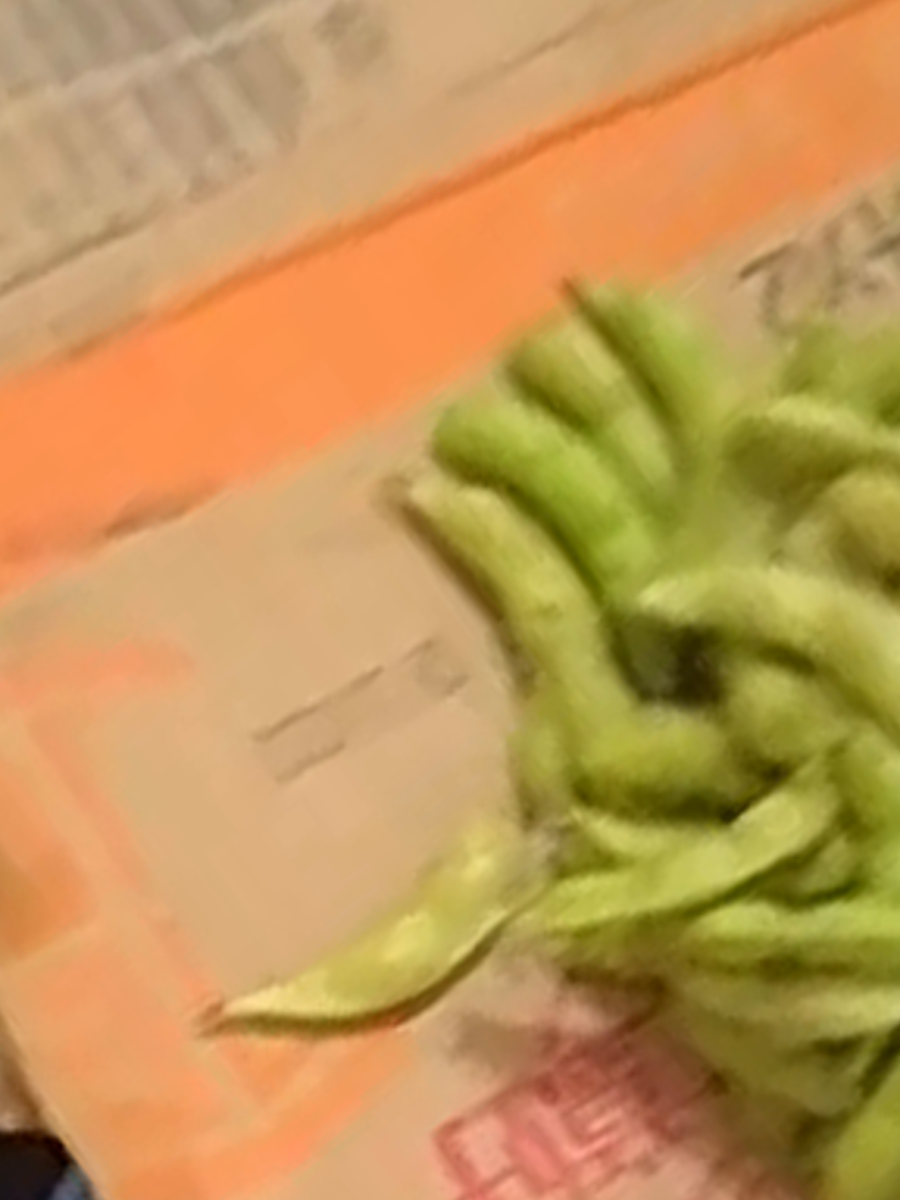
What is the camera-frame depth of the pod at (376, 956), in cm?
33.0
